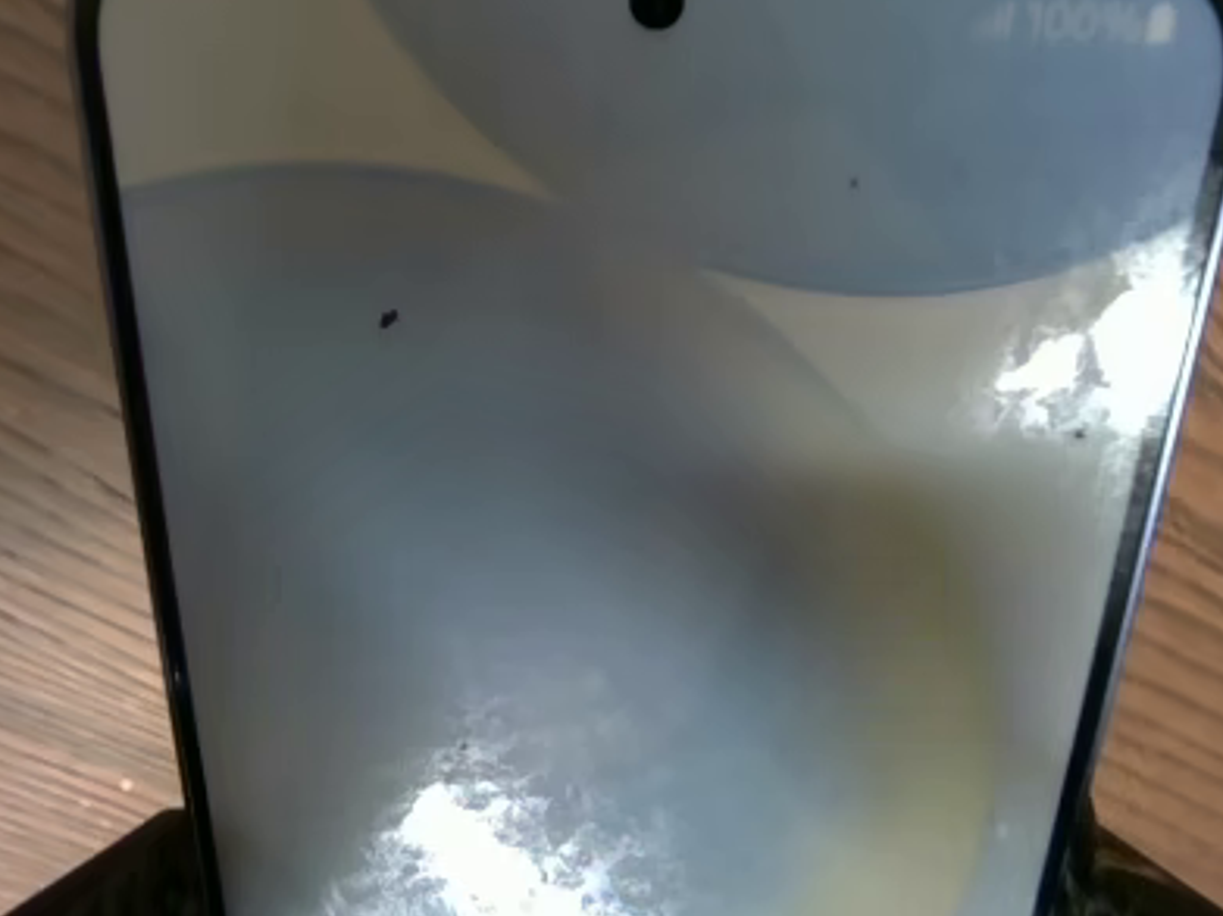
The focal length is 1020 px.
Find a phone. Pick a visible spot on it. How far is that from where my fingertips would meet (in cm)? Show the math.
Where the fingertips would meet: at (637, 871), depth ≈ 9.5 cm
Phone: at (661, 261), depth ≈ 6.6 cm
Ahead = object depth - fingertip depth = 6.6 - 9.5 = -2.9 cm
Right of the fingertips ≈ 0.2 cm
Down from the fingertips ≈ -5.0 cm
Straight-line distance = sqrt(ahead^2 + right^2 + down^2) = sqrt((-2.9)^2 + 0.2^2 + (-5.0)^2) = 5.8 cm
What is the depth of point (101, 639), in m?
0.197
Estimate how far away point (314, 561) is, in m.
0.074
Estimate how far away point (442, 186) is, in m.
0.066
